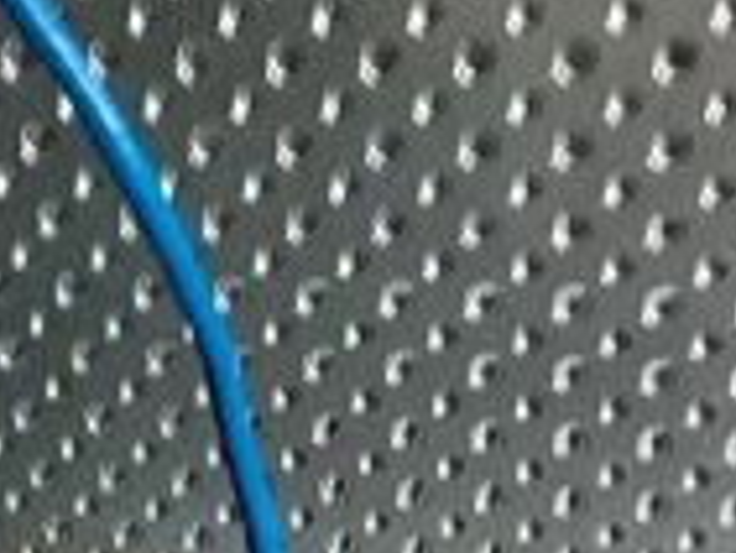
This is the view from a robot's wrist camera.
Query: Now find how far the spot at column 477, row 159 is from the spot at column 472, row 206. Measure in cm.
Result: 1.1 cm
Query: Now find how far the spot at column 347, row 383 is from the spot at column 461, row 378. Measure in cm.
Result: 2.8 cm
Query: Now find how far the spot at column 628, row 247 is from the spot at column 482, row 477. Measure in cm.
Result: 7.6 cm
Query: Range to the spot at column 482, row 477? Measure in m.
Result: 0.393 m
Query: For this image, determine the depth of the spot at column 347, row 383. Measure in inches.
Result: 15.1 in
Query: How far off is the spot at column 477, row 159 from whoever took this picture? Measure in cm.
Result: 34.6 cm
